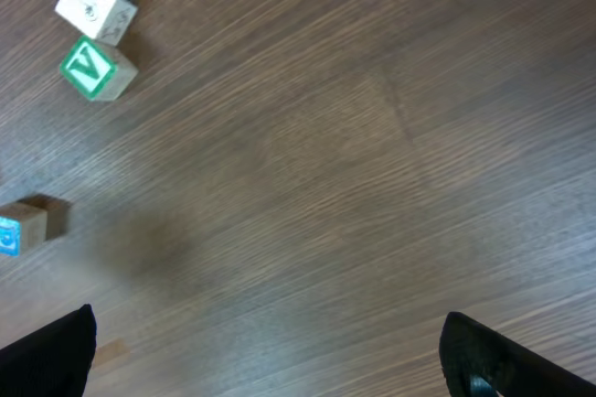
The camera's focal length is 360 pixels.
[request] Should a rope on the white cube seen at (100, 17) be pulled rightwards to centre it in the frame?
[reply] Yes
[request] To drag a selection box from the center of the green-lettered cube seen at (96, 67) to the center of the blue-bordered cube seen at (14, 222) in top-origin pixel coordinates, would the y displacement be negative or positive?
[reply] Positive
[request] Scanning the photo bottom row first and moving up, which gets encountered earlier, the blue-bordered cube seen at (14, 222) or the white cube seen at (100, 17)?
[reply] The blue-bordered cube
